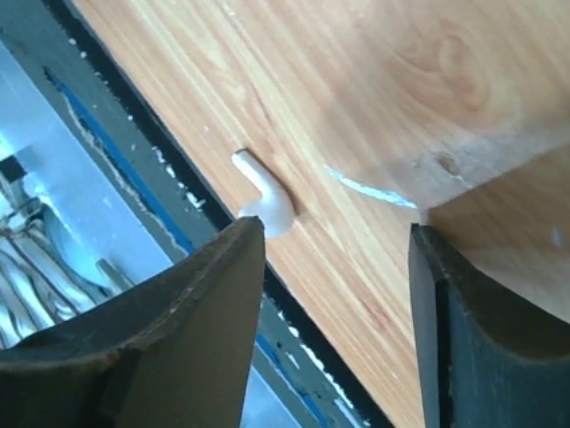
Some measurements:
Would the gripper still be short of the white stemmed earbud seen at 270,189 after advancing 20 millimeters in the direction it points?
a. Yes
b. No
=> a
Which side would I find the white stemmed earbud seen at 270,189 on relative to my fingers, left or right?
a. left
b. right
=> a
